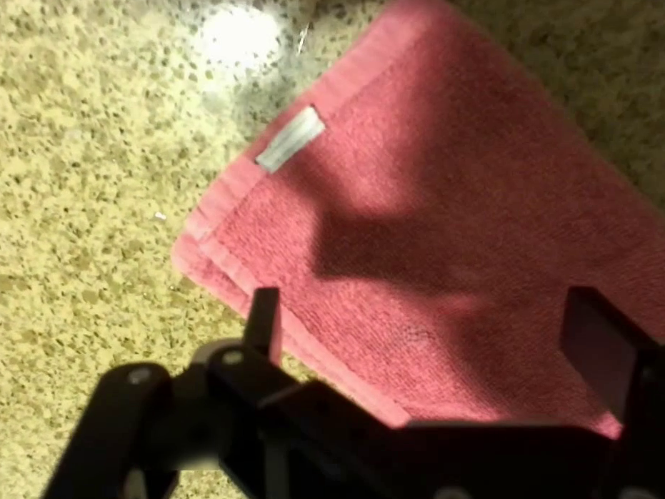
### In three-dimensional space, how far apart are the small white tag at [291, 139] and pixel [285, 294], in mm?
65

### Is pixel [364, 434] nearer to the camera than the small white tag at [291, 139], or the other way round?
pixel [364, 434]

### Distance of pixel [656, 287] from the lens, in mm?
204

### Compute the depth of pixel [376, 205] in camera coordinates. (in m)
0.20

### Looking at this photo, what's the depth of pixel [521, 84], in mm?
181

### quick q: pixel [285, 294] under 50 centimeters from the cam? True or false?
true

